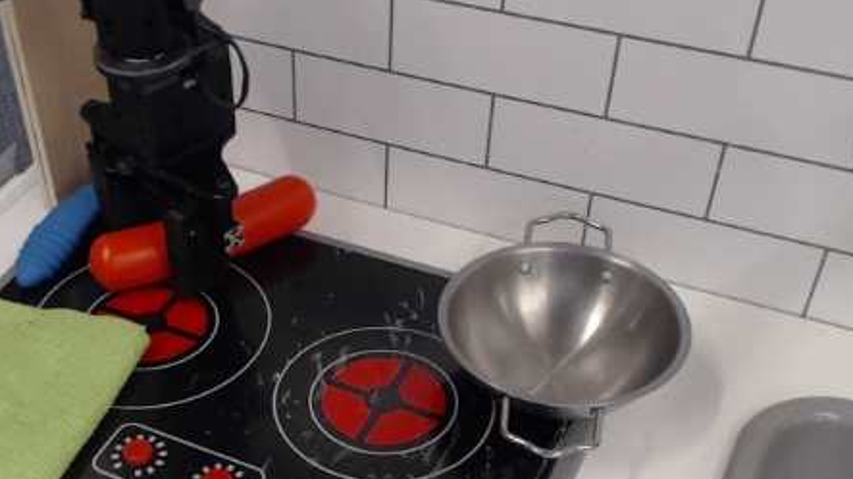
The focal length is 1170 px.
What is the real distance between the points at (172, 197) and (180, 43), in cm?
6.7
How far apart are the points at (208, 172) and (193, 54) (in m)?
0.047
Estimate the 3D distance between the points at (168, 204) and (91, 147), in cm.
5.6
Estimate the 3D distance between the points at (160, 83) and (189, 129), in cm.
2.9
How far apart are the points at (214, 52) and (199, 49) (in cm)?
0.9
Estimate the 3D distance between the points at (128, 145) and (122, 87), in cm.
2.9
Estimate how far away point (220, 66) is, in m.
0.493
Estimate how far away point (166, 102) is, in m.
0.482
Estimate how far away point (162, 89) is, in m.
0.477
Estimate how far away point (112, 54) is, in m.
0.469
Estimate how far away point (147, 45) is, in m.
0.464
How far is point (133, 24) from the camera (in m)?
0.458
